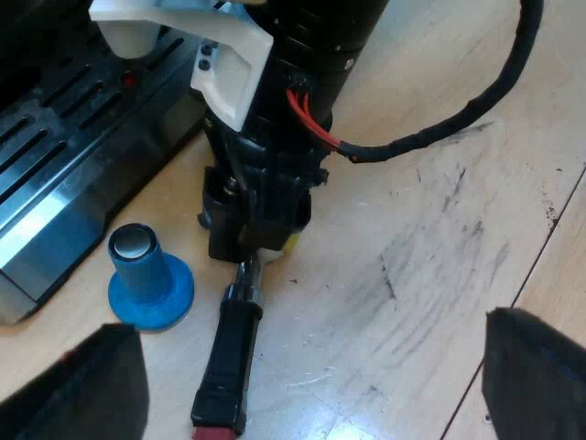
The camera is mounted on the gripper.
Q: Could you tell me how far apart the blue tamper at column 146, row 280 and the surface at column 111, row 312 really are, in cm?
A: About 5.5 cm
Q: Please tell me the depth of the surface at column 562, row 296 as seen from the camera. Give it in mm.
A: About 366 mm
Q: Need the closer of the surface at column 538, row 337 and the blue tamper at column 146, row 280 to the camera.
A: The surface at column 538, row 337
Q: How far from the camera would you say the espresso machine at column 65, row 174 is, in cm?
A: About 32.2 cm
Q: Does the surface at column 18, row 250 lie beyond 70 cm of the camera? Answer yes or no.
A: No
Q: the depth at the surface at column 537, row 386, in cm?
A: About 9.6 cm
